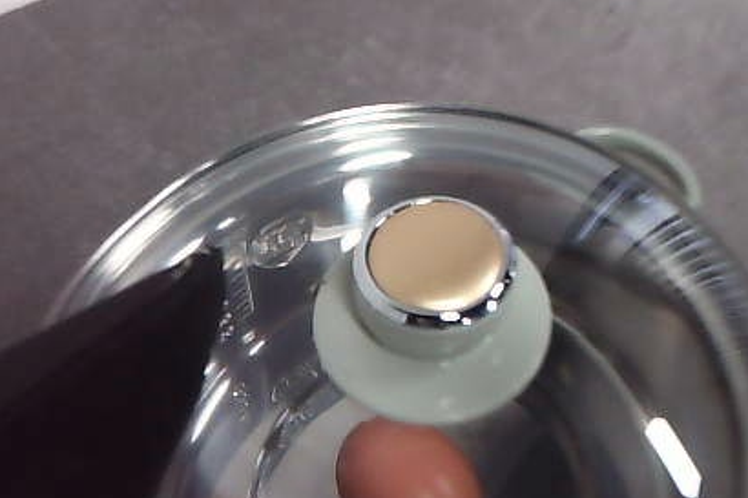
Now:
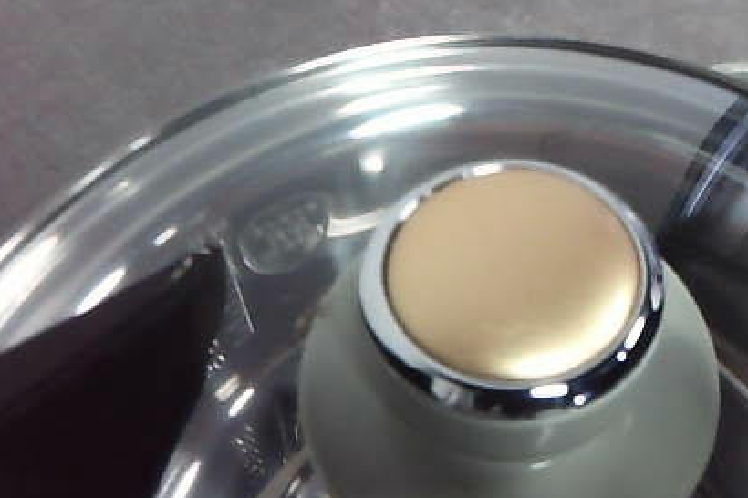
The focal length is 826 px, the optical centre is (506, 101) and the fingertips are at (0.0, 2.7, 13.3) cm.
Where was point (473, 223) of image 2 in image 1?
[416, 231]
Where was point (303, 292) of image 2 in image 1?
[298, 275]
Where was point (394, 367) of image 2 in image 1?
[370, 304]
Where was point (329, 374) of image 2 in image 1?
[331, 313]
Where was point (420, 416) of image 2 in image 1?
[381, 332]
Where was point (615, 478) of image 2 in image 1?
[485, 374]
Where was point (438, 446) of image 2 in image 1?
[390, 351]
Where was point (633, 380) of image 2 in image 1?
[495, 315]
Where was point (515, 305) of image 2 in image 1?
[435, 274]
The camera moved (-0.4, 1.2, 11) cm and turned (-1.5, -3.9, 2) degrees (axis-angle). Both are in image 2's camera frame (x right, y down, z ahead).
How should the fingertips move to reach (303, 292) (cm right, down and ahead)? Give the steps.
Same point in image 1: (298, 275)
Lens distortion: small
With the camera's turn undone = (298, 275) rotated by (1.5, 3.9, -2) degrees = (363, 256)
Disparity in x = 363 - 303 = 60 px
Pixels from centre = 363 - 506 = -143 px
Depth = (focal length · move right - pixels from centre · move ahead) / disparity = (826 · (-0.4) - (-143) · 11) / 60 = (-330.4 - (-1573)) / 60 = 1242.6 / 60 = 20.7 cm
Right of the camera = (x - centre x) · depth / focal length = (303 - 506) · 20.7 / 826 = -5.1 cm
Down from the camera = (y - centre y) · depth / focal length = (292 - 101) · 20.7 / 826 = 4.8 cm
Offset = (right, down, depth) - fingertips = (-5.1, 4.8, 20.7) - (0.0, 2.7, 13.3) = (-5.1, 2.1, 7.4) cm
Would closing now pinch that exact spot? no
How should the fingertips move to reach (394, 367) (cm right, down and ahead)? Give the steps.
Same point in image 1: (370, 304)
Lens distortion: small
With the camera's turn undone = (370, 304) rotated by (1.5, 3.9, -2) degrees = (434, 283)
Disparity in y = 283 - 367 = -84 px
Pixels from centre = 283 - 101 = 182 px
Depth = (focal length · move down - pixels from centre · move ahead) / disparity = (826 · 1.2 - 182 · 11) / (-84) = (991.2 - 2002) / (-84) = -1010.8 / (-84) = 12.0 cm
Right of the camera = (x - centre x) · depth / focal length = (394 - 506) · 12.0 / 826 = -1.6 cm
Down from the camera = (y - centre y) · depth / focal length = (367 - 101) · 12.0 / 826 = 3.9 cm
Offset = (right, down, depth) - fingertips = (-1.6, 3.9, 12.0) - (0.0, 2.7, 13.3) = (-1.6, 1.2, -1.3) cm
Would closing now pinch that exact spot? yes
